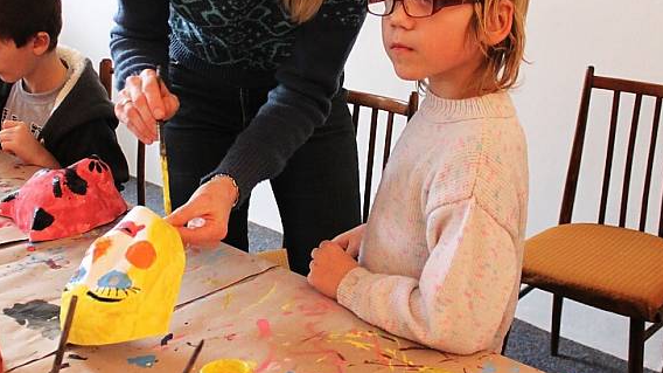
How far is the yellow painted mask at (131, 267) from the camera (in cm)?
109.1
